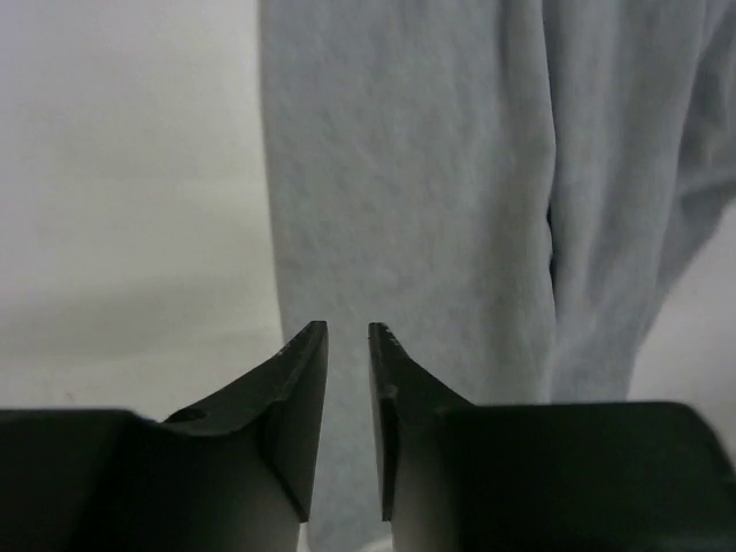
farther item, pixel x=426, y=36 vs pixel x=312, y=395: Pixel x=426, y=36
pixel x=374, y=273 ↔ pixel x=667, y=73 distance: 18.0 cm
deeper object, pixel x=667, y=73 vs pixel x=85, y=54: Pixel x=667, y=73
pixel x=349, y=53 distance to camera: 19.1 cm
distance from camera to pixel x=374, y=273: 21.1 cm
